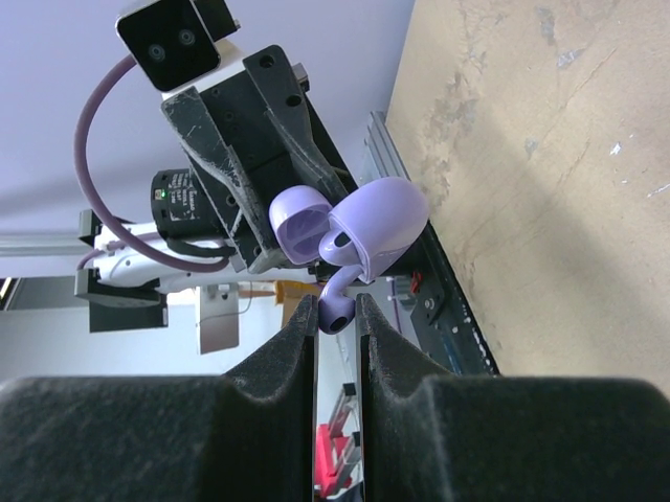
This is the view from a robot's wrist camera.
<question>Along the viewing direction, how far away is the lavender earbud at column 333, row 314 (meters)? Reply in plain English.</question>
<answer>In camera coordinates, the lavender earbud at column 333, row 314 has a depth of 0.132 meters.</answer>
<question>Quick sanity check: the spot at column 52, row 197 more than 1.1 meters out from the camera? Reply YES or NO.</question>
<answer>NO.</answer>
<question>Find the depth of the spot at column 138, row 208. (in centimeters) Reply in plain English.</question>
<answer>Seen from the camera, the spot at column 138, row 208 lies at a depth of 79.3 centimeters.</answer>
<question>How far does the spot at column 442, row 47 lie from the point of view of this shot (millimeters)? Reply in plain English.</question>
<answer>The spot at column 442, row 47 lies at roughly 489 millimeters from the camera.</answer>
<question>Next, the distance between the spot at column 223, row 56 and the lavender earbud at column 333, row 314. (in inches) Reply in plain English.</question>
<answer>A string stretched from the spot at column 223, row 56 to the lavender earbud at column 333, row 314 would measure 7.3 inches.</answer>
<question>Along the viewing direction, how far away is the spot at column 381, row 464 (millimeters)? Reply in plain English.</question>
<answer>The spot at column 381, row 464 is at a depth of 65 millimeters.</answer>
